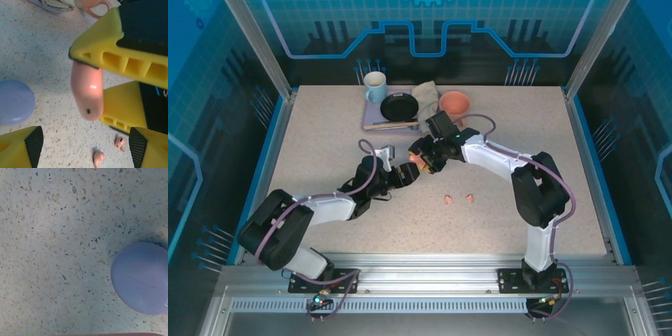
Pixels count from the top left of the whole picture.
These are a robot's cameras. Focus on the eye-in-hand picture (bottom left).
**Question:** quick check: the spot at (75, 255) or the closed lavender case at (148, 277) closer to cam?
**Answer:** the closed lavender case at (148, 277)

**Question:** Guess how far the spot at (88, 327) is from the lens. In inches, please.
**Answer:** approx. 9.7 inches

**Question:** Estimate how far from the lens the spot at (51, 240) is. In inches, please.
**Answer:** approx. 8.9 inches

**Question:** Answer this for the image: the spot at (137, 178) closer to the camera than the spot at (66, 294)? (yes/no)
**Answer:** yes

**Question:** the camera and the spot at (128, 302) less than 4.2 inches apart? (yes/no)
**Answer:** no

